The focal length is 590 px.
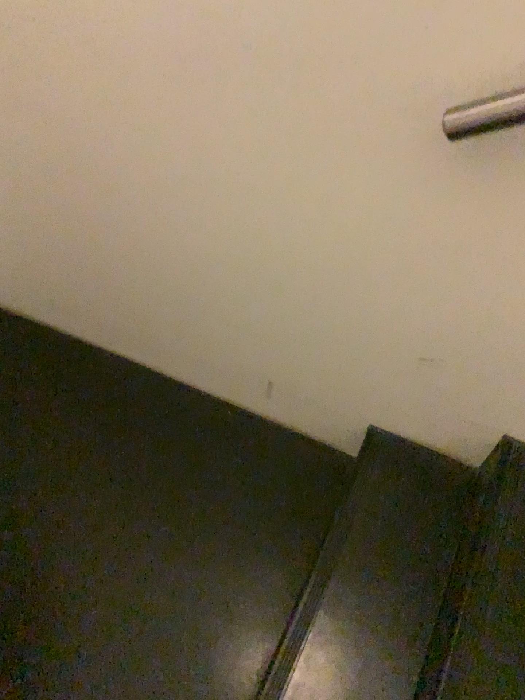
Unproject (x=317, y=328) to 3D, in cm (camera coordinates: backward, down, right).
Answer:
(-128, -3, 12)

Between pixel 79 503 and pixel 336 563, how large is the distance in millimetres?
673

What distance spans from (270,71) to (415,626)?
3.41 ft

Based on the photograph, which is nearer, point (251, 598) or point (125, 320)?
point (251, 598)

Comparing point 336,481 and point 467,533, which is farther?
point 336,481

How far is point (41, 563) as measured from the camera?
4.55ft

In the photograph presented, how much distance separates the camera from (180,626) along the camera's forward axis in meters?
1.31

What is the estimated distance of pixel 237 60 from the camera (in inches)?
35.2

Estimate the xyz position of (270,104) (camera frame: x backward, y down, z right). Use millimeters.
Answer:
(-921, -376, 15)

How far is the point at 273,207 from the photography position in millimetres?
1078

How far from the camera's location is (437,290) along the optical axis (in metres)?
1.05

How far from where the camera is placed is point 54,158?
1269mm

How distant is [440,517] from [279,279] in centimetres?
64

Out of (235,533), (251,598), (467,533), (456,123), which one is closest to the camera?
(456,123)

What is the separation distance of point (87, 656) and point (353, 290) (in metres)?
0.97

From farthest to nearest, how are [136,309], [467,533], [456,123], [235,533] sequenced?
[136,309]
[235,533]
[467,533]
[456,123]

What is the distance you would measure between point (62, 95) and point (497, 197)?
809 mm

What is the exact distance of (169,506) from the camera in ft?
4.89

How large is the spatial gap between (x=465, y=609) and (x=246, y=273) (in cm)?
76

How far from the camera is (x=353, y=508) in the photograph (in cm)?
131

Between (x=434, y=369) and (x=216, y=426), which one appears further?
(x=216, y=426)

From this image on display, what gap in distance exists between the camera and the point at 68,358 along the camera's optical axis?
1783 mm

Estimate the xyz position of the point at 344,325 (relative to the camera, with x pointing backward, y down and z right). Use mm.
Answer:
(-1230, -36, 175)
